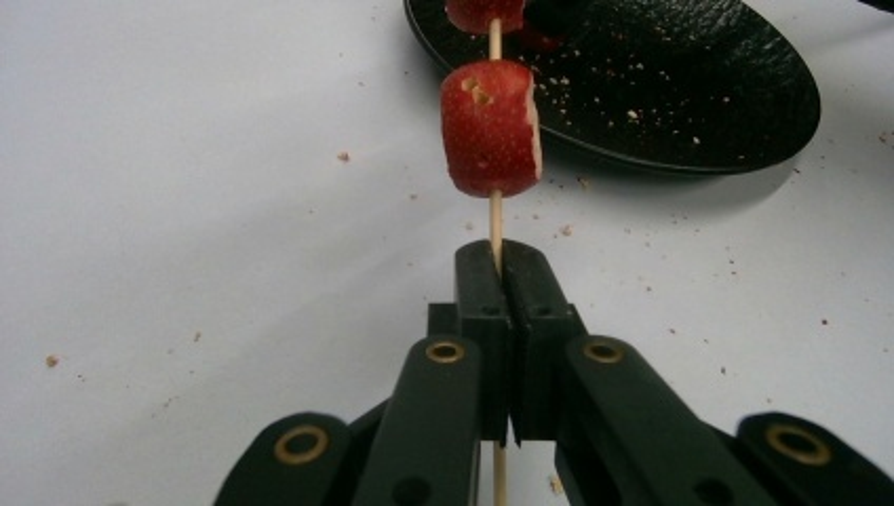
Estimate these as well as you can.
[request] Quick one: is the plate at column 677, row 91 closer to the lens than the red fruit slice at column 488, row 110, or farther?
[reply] farther
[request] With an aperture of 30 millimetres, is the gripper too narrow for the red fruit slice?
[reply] no
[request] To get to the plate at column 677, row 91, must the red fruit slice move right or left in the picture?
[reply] right
